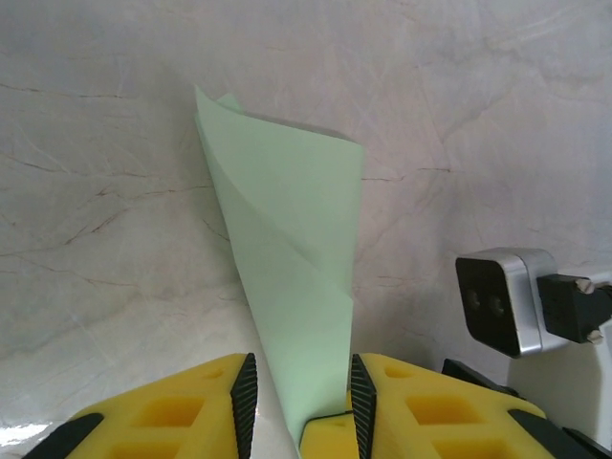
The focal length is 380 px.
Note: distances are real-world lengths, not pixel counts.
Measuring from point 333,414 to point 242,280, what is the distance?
6.7 centimetres

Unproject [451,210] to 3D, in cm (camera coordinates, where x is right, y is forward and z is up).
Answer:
(8.5, 21.2, 1.1)

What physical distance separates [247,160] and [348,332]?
0.081 metres

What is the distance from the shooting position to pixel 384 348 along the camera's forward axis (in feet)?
0.627

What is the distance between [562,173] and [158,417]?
30.7cm

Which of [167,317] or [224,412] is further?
[167,317]

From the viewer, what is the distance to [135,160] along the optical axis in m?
0.129

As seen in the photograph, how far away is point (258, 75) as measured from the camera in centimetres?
15.0

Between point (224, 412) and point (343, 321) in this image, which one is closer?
point (224, 412)

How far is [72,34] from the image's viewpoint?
4.63 inches

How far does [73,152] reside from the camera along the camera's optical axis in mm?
119

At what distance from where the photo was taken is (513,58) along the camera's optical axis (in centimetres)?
23.5

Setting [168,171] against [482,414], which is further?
[168,171]

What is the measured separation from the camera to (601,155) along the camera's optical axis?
301 mm

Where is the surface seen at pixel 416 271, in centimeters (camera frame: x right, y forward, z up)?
(6.2, 20.0, -2.1)

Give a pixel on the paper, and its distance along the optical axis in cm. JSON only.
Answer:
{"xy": [297, 277], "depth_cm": 15.2}

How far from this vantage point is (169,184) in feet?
0.442

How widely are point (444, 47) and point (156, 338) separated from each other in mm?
202
